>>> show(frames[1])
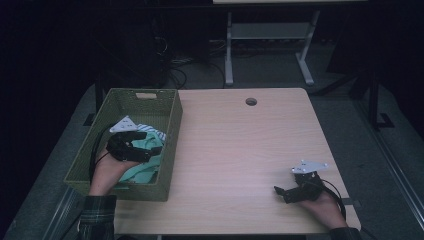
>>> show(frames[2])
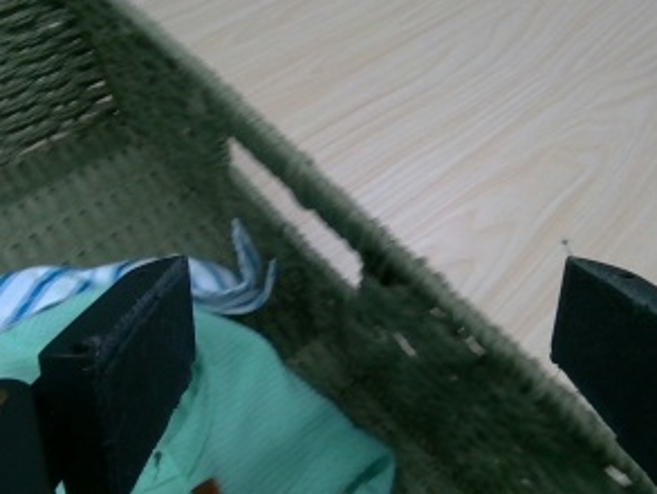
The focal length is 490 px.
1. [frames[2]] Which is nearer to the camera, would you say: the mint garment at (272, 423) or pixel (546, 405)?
pixel (546, 405)
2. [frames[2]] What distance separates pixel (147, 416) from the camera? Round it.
approximately 8 centimeters
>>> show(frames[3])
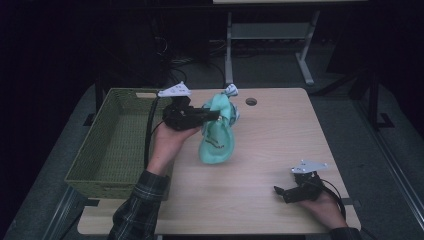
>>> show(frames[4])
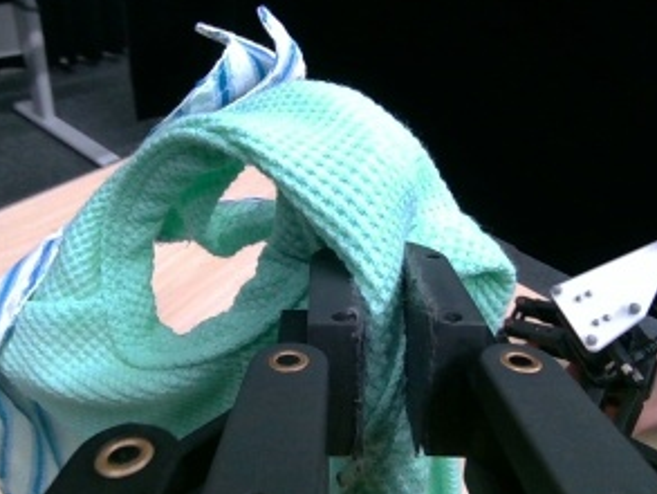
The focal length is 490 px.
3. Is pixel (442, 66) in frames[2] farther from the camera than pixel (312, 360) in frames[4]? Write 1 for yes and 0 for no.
1
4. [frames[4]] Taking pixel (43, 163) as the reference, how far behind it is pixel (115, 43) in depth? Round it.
approximately 66 centimeters
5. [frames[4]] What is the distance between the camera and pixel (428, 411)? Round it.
approximately 8 centimeters
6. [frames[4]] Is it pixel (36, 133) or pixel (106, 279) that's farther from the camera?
pixel (36, 133)
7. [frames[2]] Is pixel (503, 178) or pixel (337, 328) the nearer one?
pixel (337, 328)
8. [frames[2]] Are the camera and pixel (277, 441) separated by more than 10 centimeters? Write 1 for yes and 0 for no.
1
